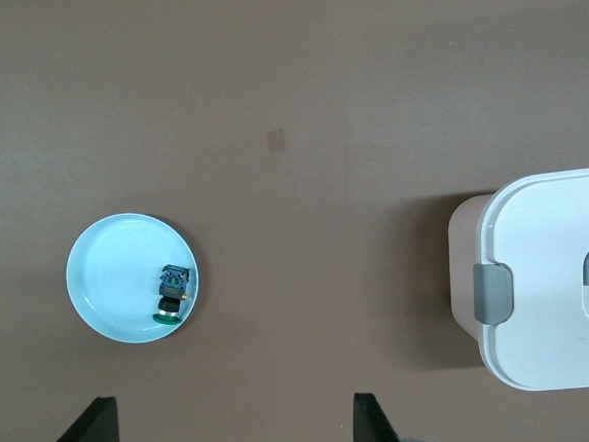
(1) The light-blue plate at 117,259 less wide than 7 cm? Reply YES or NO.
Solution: NO
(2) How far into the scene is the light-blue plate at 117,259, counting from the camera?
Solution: approximately 57 cm
